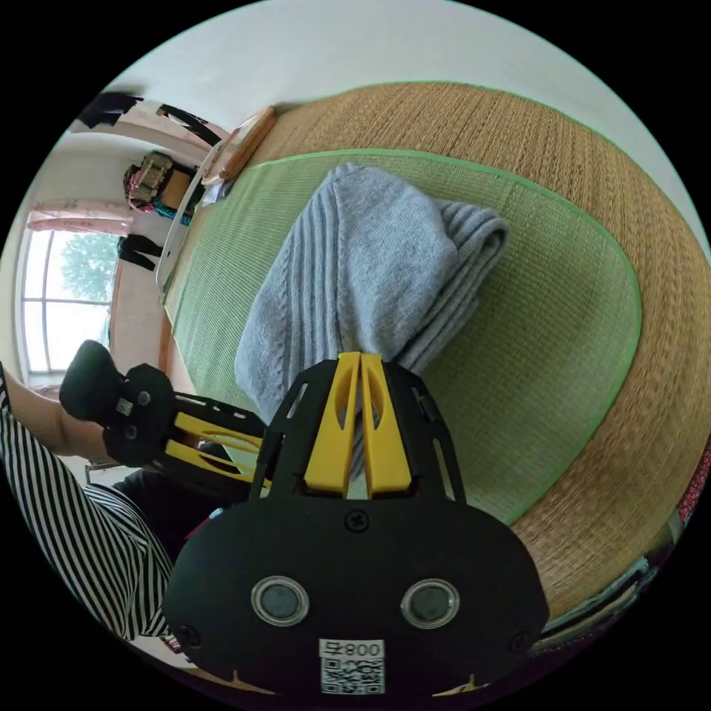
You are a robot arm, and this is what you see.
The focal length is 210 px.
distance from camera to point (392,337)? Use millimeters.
The depth is 147mm.
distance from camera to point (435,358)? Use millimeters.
The depth is 188mm.
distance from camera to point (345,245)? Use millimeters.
The depth is 165mm.
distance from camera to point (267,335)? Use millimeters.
The depth is 207mm.
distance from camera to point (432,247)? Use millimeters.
The depth is 120mm.
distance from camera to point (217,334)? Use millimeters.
The depth is 406mm.
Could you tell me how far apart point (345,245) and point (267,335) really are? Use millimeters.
120mm or so.
